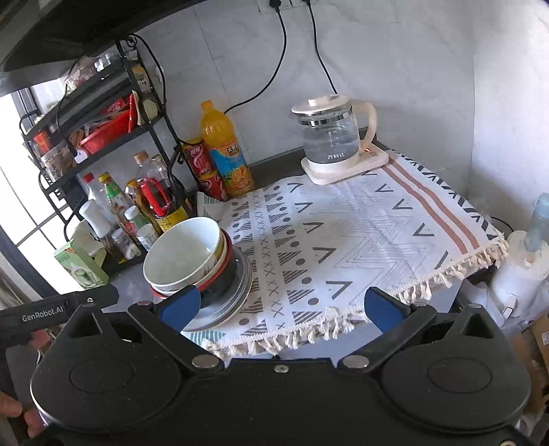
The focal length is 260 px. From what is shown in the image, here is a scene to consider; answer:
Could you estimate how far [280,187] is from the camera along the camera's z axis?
68.7 cm

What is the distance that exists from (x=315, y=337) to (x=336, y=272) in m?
0.120

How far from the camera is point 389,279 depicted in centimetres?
39.5

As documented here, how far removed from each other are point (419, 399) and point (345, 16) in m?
0.825

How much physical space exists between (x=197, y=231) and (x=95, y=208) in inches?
14.20

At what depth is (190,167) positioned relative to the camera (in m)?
0.702

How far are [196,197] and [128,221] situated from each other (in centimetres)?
20.4

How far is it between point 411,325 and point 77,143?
0.746 metres

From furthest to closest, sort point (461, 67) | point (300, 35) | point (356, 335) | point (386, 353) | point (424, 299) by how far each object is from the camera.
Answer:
1. point (461, 67)
2. point (300, 35)
3. point (356, 335)
4. point (424, 299)
5. point (386, 353)

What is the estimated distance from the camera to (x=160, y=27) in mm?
460

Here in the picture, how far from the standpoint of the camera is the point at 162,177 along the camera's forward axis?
1.816ft

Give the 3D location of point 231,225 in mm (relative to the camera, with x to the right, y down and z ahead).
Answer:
(-123, -3, 630)

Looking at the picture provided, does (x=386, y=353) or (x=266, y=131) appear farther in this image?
(x=266, y=131)

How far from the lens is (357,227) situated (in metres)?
0.501

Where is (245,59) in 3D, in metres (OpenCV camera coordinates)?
(-0.096, -0.445, 0.576)

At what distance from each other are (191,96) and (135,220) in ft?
1.196

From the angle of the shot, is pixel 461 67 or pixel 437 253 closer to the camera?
pixel 437 253

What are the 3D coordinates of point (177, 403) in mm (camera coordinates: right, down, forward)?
(-21, 37, 41)

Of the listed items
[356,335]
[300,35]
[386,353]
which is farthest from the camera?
[300,35]

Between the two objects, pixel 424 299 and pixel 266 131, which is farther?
pixel 266 131

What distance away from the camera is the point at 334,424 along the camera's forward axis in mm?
37

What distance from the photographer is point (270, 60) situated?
58.9 cm

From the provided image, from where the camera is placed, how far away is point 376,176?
61.5 centimetres
